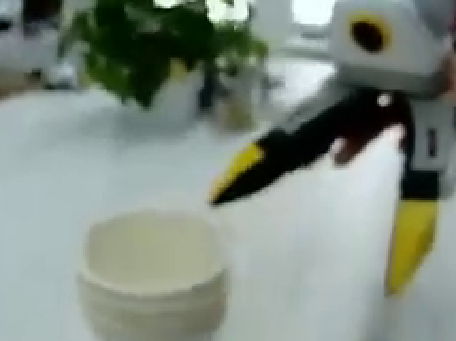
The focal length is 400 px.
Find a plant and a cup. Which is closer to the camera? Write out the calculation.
Plant: pixel (138, 38), depth: about 62.9 cm
Cup: pixel (155, 268), depth: about 21.4 cm
Comparison: 21.4 < 62.9
Closer: cup
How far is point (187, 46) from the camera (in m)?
0.656
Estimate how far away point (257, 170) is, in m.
0.258
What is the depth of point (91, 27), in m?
0.646
